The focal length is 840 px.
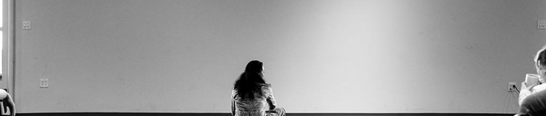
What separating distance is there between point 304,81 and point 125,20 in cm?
206

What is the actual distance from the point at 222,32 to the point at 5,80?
2435 millimetres

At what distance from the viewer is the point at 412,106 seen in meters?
9.25

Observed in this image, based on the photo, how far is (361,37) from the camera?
920cm

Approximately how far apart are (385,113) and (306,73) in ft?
3.14

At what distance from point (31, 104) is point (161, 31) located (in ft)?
5.39

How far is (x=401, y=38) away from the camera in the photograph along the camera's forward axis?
921 centimetres

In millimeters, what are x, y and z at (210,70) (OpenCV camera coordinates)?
(-680, 137, 9202)

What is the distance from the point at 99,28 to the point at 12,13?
3.11 feet

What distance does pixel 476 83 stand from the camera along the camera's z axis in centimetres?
928

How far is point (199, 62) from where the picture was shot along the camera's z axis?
30.1ft

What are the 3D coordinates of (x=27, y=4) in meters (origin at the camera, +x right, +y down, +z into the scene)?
(-2.66, -0.58, 9.04)

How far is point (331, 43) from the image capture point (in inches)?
362

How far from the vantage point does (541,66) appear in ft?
12.4

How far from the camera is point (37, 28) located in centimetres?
909

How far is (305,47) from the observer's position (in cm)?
919

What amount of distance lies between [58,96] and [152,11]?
4.57 ft

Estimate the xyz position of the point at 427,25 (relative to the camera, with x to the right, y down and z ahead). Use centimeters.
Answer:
(166, -35, 921)
